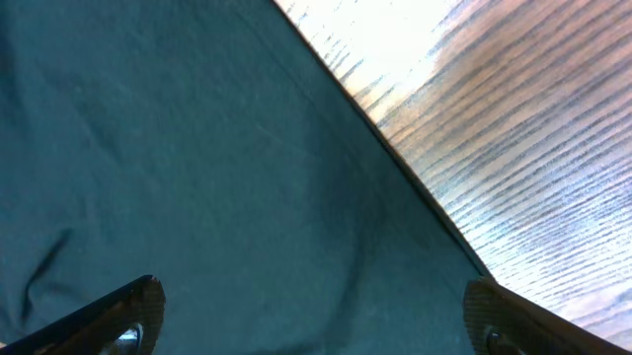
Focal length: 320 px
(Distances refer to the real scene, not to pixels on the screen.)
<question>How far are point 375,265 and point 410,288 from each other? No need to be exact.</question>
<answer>24 millimeters</answer>
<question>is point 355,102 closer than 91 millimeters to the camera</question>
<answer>no</answer>
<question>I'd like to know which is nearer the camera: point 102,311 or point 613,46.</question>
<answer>point 102,311</answer>
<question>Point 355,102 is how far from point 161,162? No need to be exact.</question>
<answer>143 millimeters</answer>
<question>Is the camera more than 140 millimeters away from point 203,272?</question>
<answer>yes</answer>
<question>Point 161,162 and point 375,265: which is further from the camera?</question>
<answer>point 161,162</answer>
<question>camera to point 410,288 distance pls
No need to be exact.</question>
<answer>188 millimeters</answer>
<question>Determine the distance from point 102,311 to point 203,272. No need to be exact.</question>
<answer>191 millimeters</answer>
